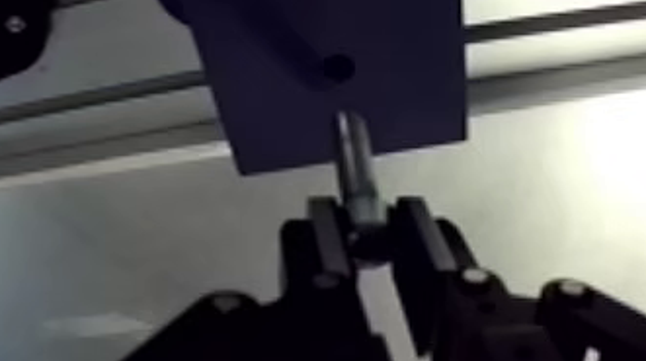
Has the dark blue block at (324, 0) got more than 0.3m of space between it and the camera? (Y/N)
N
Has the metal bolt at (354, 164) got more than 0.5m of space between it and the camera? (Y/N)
N
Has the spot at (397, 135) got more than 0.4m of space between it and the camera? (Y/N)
N
